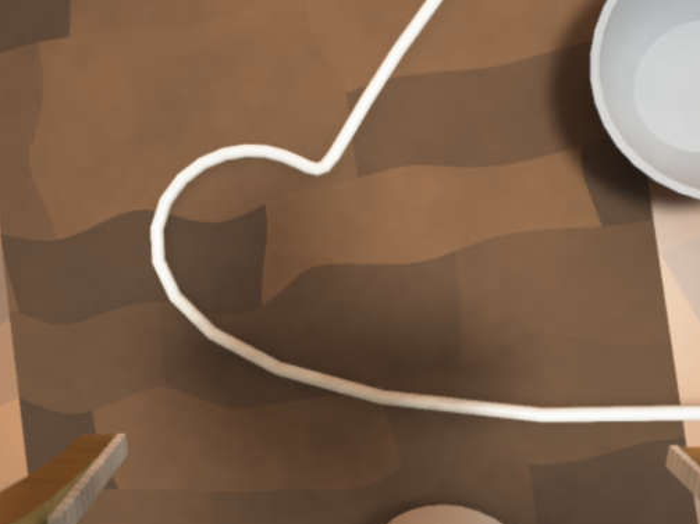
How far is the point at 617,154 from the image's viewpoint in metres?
0.217

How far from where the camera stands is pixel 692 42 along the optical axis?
0.685ft

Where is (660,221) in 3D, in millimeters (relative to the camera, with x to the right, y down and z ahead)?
(130, -17, 214)

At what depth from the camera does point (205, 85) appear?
0.819 ft

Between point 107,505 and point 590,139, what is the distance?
0.286m

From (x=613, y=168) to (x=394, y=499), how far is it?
0.571 ft

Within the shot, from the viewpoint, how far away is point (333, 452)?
23.7cm

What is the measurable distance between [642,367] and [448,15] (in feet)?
0.571

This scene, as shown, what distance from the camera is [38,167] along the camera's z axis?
26.5 cm

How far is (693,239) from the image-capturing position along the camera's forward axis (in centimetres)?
21.2

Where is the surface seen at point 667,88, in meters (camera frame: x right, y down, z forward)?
(0.130, -0.071, 0.210)

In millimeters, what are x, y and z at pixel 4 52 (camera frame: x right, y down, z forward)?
(-179, -109, 269)

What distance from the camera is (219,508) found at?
246 millimetres

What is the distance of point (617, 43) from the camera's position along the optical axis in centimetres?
20.3

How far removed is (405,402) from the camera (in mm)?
225
